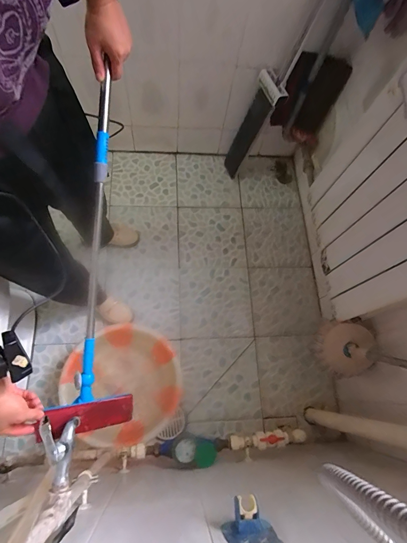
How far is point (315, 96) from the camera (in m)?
1.143
